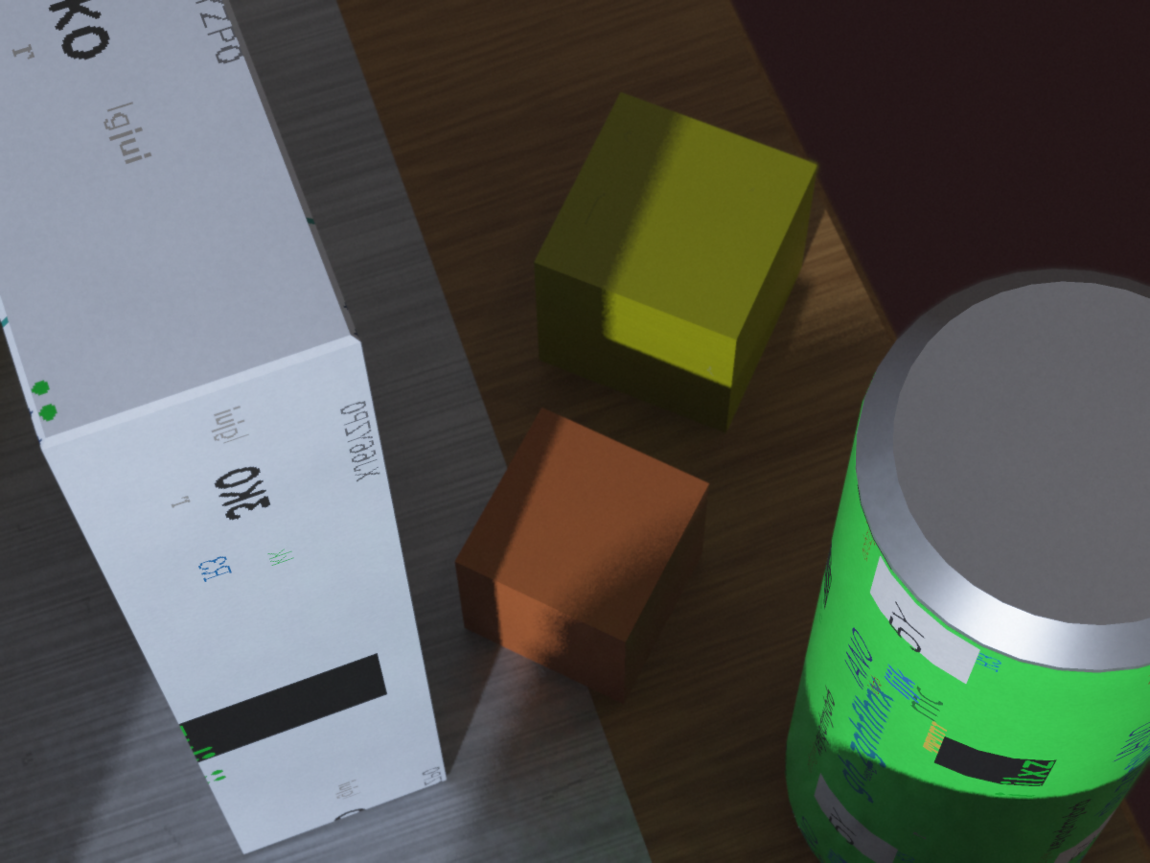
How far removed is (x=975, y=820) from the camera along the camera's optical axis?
343 millimetres

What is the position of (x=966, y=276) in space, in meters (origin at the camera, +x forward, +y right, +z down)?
(1.428, 0.228, -0.090)

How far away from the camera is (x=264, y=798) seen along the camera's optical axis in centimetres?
38.7

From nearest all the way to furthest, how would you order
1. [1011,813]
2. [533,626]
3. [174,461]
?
1. [174,461]
2. [1011,813]
3. [533,626]

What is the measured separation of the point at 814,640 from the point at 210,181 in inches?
4.90

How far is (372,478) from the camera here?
0.298 meters

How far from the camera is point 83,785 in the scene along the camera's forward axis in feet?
1.360

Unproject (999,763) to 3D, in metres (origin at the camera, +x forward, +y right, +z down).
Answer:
(0.320, 0.055, 0.043)

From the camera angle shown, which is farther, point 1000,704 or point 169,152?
point 1000,704

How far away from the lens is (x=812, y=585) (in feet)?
1.406

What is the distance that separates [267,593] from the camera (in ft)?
1.038

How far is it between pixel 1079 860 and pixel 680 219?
12.5cm

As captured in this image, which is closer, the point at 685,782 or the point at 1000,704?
the point at 1000,704

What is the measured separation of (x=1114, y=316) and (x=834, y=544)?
0.162 feet

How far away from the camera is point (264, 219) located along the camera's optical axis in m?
0.272

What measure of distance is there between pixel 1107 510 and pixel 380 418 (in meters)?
0.183

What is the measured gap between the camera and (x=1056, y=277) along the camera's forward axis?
30.3cm

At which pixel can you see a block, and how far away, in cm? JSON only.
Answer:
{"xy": [582, 554], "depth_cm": 39.8}
